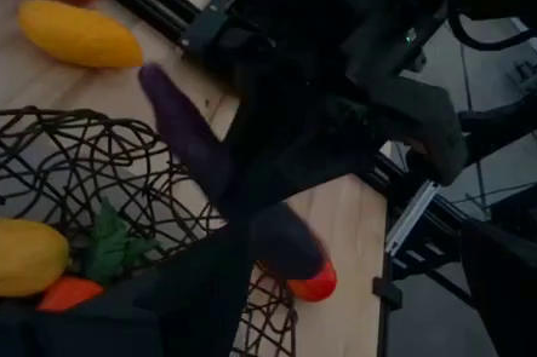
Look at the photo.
Operator: Tell the distance of the fingers tips to the carrot @ 72,289. Answer in centimetres. Digits only.
Robot: 27.5
Operator: how do i move the hand so it points straight at the yellow lemon @ 6,253, left/right and up/down
Answer in centimetres.
Robot: 22.8 to the left, then 8.6 down
Operator: What advance is still needed to bring the fingertips level with the yellow lemon @ 6,253 in centimetres? Digits only.
Robot: 13.0
